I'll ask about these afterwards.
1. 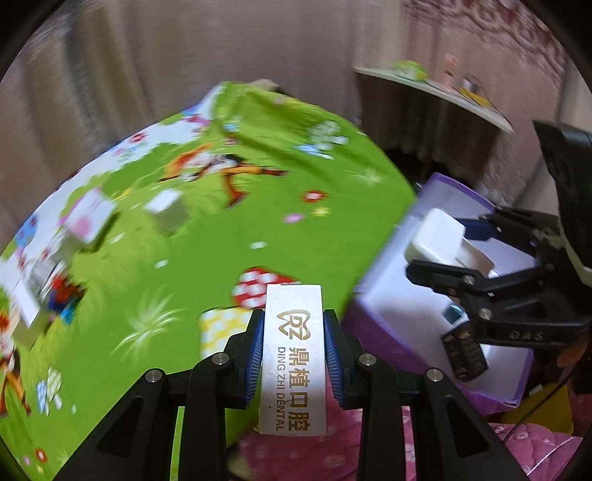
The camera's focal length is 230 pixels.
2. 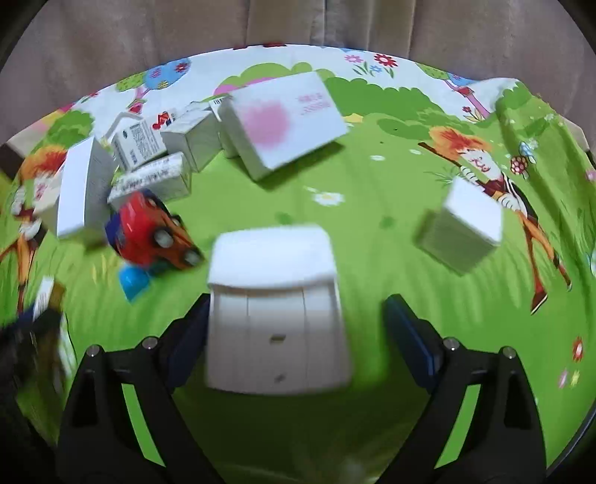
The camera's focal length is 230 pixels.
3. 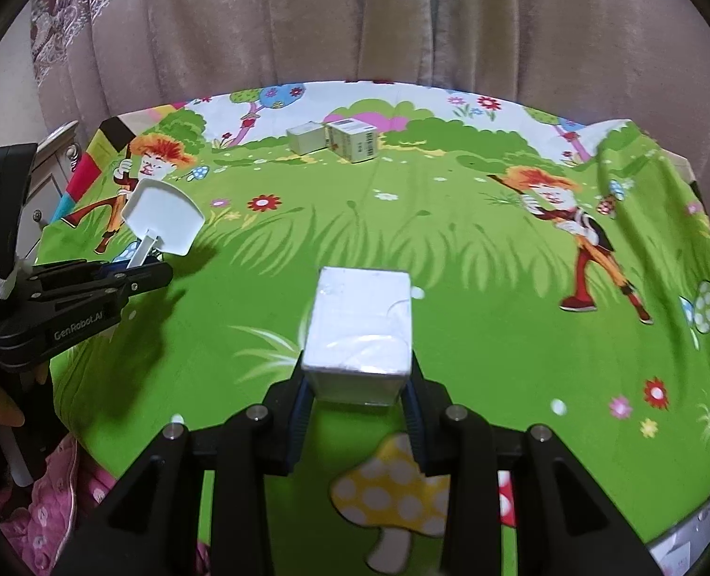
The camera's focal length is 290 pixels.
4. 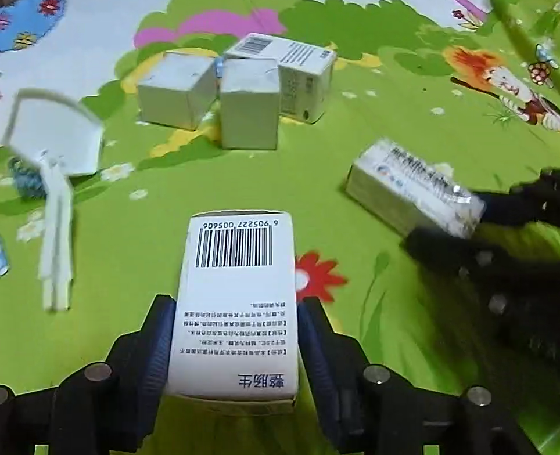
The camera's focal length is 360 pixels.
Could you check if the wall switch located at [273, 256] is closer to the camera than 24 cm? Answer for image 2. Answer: yep
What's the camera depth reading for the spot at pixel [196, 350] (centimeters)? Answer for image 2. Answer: The estimated depth of the spot at pixel [196, 350] from the camera is 8.3 cm.
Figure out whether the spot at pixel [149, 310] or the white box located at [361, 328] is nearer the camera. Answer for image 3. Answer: Of the white box located at [361, 328] and the spot at pixel [149, 310], nearest the camera position is the white box located at [361, 328].
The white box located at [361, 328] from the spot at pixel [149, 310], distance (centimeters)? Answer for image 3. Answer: The 3D distance between the white box located at [361, 328] and the spot at pixel [149, 310] comes to 19.9 cm.
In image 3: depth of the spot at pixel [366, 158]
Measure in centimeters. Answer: The z-distance from the camera to the spot at pixel [366, 158] is 33.6 cm.
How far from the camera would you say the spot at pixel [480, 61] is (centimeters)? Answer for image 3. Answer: The camera is separated from the spot at pixel [480, 61] by 35.8 cm.
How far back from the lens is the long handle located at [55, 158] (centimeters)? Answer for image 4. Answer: As far as I can tell, the long handle located at [55, 158] is 16.9 cm from the camera.
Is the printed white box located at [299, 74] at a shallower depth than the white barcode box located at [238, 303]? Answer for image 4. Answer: nope
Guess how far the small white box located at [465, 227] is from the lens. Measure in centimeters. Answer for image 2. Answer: The small white box located at [465, 227] appears at a camera distance of 10.1 cm.
